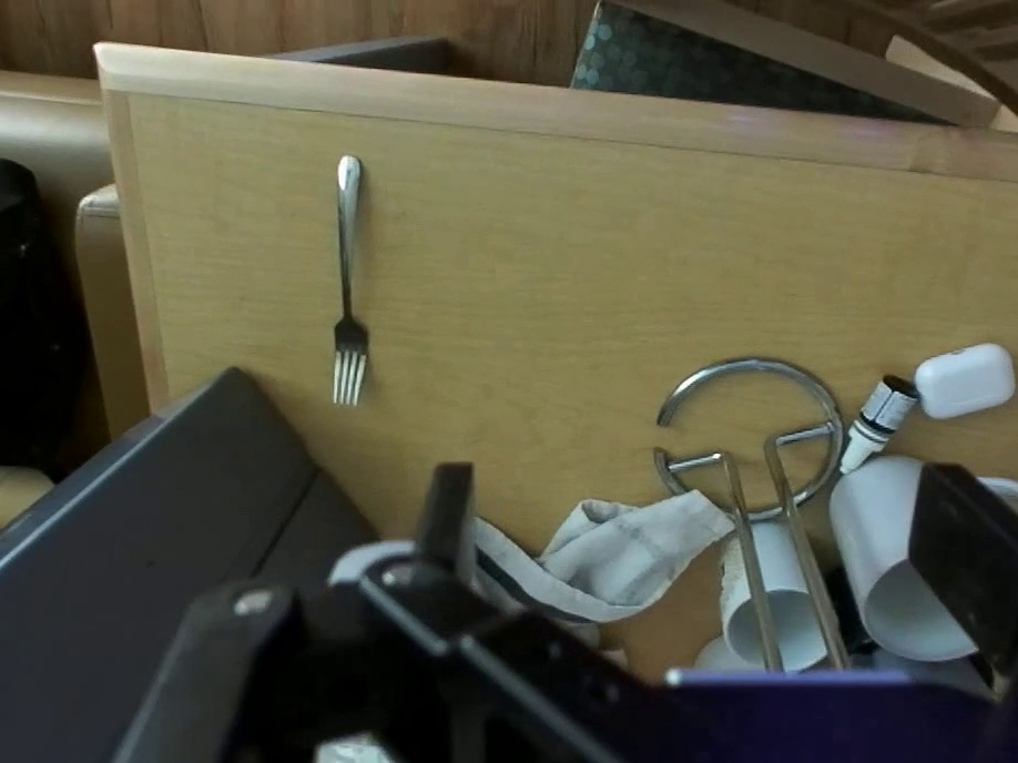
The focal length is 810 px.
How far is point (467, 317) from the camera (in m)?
0.58
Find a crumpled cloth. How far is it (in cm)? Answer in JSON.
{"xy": [627, 553], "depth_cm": 61.8}
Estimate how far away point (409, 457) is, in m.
0.64
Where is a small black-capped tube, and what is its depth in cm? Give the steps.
Position in the image: (875, 420)
Edges: (842, 473), (905, 382)
Size in the image = sqrt((905 - 842)^2 + (473 - 382)^2) = 111 px
Physical size ≈ 8.1 cm
Depth = focal length * physical size / size in the image = 810 * 8.1 / 111 = 59.1 cm
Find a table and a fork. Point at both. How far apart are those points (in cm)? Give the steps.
Table: at (541, 244), depth ≈ 54.7 cm
Fork: at (347, 256), depth ≈ 55.9 cm
Offset across the image ≈ 13.3 cm
Depth offset = 55.9 - 54.7 = 1.2 cm
Distance = sqrt(offset across the image^2 + depth offset^2) = sqrt(13.3^2 + 1.2^2) = 13.4 cm
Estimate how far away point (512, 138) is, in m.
0.51
